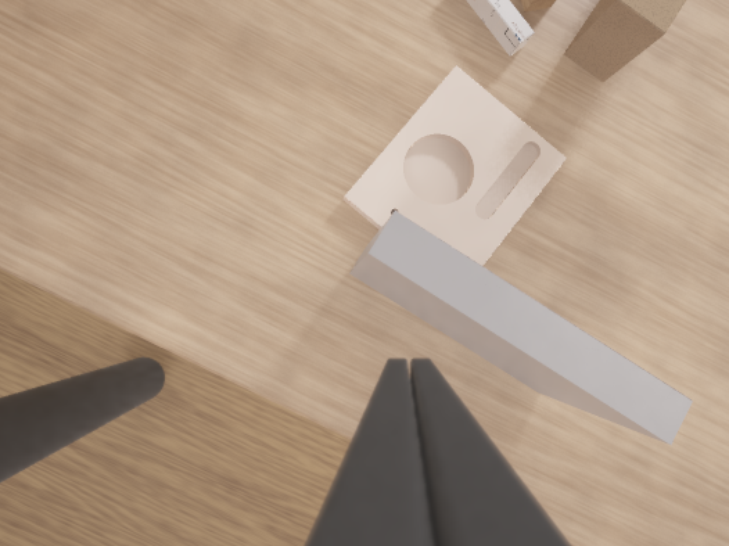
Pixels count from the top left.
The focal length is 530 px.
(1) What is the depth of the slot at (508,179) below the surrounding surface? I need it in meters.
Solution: 0.006 m
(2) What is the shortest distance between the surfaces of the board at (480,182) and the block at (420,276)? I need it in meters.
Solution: 0.006 m
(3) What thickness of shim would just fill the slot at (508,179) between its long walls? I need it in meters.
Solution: 0.014 m
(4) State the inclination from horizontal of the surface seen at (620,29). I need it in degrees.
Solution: 90 degrees
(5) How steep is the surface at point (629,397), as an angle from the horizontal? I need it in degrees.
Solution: 0 degrees
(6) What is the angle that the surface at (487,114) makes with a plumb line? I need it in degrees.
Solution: 90 degrees
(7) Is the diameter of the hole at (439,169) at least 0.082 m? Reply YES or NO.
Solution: NO
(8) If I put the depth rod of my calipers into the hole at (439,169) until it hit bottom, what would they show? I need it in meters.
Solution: 0.010 m
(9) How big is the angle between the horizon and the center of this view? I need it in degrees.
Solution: 84 degrees
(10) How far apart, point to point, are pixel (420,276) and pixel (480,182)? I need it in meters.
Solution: 0.166 m
